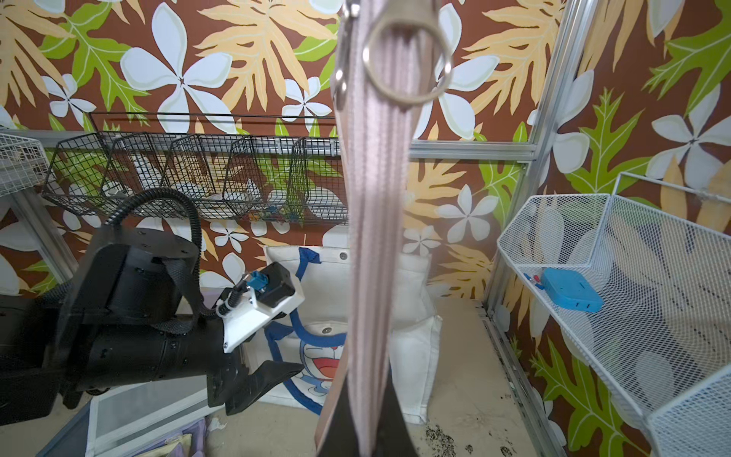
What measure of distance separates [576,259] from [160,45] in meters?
0.820

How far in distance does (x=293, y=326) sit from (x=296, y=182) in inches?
13.60

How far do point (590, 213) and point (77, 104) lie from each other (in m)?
0.978

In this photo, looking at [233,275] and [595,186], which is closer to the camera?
[595,186]

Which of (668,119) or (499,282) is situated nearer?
(668,119)

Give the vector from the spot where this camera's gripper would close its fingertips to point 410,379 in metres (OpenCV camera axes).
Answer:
(0.070, 0.163, 0.293)

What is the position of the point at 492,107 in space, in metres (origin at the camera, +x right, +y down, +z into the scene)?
(0.258, -0.225, 0.514)

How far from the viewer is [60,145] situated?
55.0 centimetres

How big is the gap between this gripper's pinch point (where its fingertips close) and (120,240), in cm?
21.6

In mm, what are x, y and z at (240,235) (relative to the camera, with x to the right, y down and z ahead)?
(-324, 19, 676)

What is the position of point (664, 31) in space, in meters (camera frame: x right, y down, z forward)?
(0.364, -0.221, 0.310)

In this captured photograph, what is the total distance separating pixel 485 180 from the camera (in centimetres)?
58.1

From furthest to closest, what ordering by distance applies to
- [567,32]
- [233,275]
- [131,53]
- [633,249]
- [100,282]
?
1. [233,275]
2. [131,53]
3. [567,32]
4. [633,249]
5. [100,282]

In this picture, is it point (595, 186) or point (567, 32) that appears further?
point (567, 32)

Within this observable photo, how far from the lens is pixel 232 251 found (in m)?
0.700

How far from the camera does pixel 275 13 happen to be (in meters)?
0.454

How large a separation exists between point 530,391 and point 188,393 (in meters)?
0.672

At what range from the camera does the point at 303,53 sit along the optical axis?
48.0 cm

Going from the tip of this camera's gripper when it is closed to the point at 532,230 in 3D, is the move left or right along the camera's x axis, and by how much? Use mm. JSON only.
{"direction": "right", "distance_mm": 261}

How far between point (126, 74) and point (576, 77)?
85.3 centimetres

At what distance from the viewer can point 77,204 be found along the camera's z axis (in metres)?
0.643

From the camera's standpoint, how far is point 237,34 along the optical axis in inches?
18.49

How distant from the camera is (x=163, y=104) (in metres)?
0.529

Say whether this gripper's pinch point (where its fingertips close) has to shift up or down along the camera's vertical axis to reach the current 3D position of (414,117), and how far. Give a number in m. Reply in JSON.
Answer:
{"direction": "up", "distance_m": 0.071}

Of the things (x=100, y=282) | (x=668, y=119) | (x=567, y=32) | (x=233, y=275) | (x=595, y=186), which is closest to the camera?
(x=100, y=282)

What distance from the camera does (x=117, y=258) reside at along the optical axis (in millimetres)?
191

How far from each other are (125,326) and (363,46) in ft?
0.911
